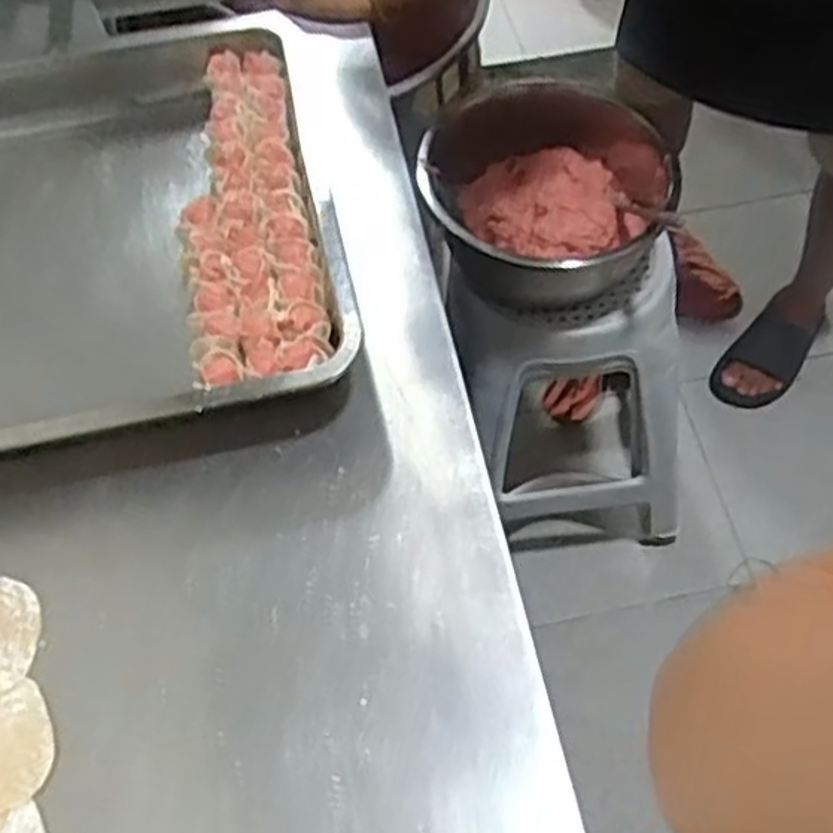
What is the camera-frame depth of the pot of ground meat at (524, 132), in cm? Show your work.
Edge pixels: (416, 183), (679, 183)
Real span parallel to the image plane ≈ 31.2 cm
Apparent span = 679 - 416 = 263 px
Focal length ≈ 930 px
Distance = focal length × real span / apparent span = 930 × 31.2 / 263 = 110.3 cm
